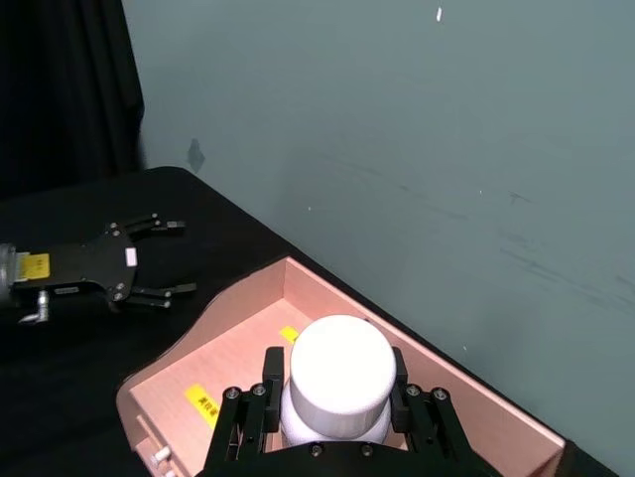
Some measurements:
Q1. How far off is the box at (x=248, y=297) from whoever took this picture?
[A] 0.180 metres
[B] 0.380 metres
A1. [B]

Q2. How much distance separates the camera from the cap at (x=338, y=377)?
[A] 0.258 metres
[B] 0.123 metres
[C] 0.059 metres
A2. [B]

Q3. Distance of the surface at (x=74, y=444) from camera < 0.2 metres?
[A] No
[B] Yes
A3. [A]

